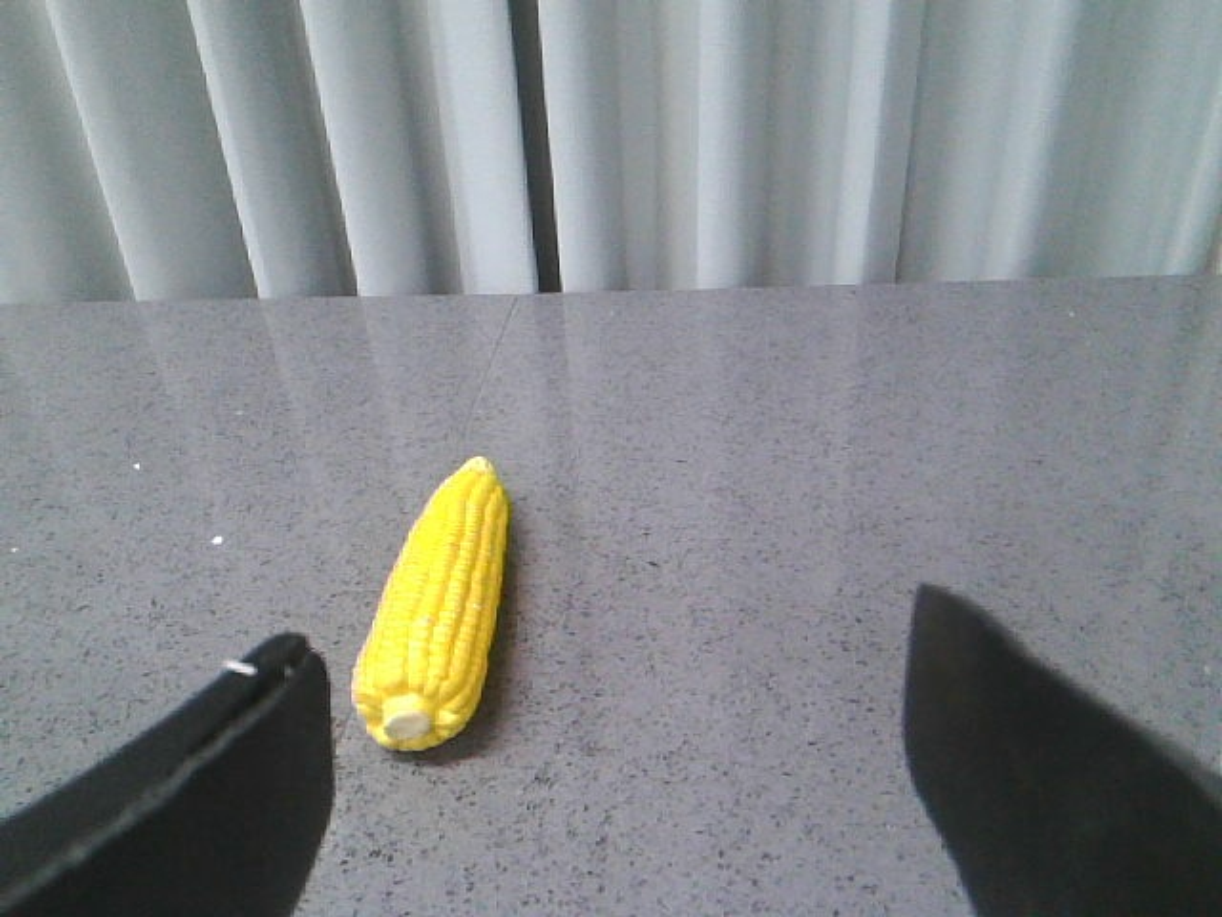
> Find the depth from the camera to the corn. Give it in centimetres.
35.0 centimeters
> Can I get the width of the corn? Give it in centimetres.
4.8 centimeters
